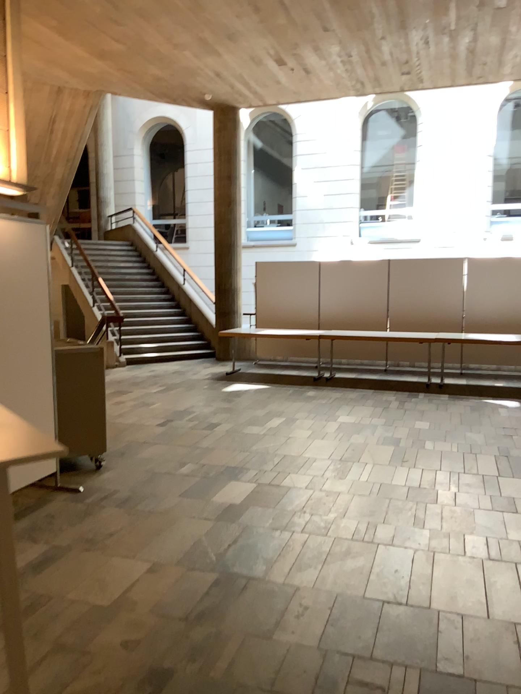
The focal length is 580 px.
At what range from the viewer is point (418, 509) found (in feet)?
12.6

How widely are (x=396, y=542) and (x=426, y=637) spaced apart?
912 millimetres

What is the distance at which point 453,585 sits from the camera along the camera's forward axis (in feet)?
9.47

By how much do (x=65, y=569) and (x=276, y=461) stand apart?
209cm

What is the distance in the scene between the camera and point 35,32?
4.11m

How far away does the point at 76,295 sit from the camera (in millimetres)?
4355

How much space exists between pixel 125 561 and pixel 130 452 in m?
1.81

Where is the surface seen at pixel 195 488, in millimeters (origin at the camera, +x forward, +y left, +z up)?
(4188, 464, -1077)

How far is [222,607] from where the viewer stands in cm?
269

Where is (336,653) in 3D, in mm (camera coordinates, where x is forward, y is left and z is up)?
(2357, -314, -1281)

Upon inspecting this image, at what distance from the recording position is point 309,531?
3.52 metres

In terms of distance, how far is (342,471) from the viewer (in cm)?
453

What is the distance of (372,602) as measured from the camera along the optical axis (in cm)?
273

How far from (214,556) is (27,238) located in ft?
7.75

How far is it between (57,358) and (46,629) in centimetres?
213

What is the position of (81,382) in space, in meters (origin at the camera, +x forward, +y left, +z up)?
(4.46, 1.37, -0.33)

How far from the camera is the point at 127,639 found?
2436mm
